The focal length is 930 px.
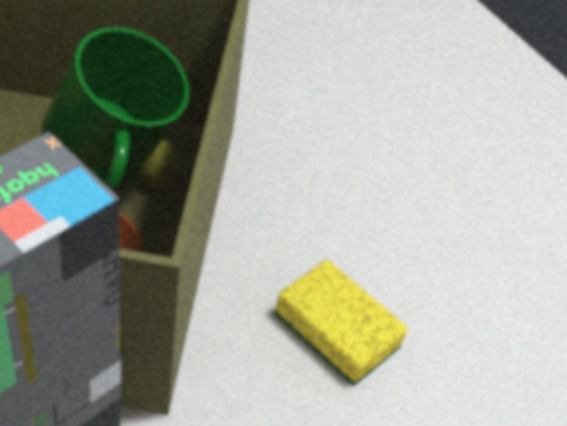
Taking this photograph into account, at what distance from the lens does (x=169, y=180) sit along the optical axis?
2.506 ft

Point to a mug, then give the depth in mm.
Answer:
[124, 88], 748 mm

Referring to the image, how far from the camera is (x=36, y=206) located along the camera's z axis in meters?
0.397

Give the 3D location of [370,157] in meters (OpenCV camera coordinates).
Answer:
(0.078, -0.050, 0.845)

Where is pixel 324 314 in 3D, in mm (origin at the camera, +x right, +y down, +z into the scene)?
(30, 75, 688)

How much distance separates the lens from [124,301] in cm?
55.1

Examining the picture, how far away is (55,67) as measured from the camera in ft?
2.662

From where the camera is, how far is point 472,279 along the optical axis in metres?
0.766

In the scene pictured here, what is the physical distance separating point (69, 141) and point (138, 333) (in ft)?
0.600

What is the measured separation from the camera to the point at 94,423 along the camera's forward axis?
53.1 centimetres

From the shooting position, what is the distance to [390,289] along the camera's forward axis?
0.748m

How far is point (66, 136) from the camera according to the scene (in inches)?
26.99
